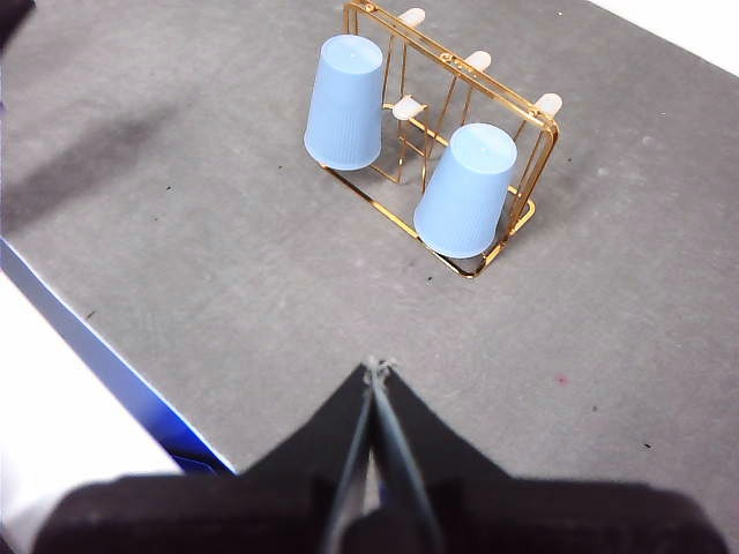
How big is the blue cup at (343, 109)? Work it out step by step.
Physical span ≈ 12.2 cm
Edges: (341, 169), (346, 35)
Span in pixels = √((346 − 341)² + (169 − 35)²) = 134 px
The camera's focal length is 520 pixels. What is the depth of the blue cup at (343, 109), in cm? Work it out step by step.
Distance from the camera = focal length × physical span ÷ span in pixels = 520 × 12.2 ÷ 134 = 47.3 cm
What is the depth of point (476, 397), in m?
0.480
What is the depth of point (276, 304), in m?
0.510
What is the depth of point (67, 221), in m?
0.537
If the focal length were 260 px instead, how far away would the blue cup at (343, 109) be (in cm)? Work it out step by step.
Distance from the camera = focal length × physical span ÷ span in pixels = 260 × 12.2 ÷ 134 = 23.7 cm
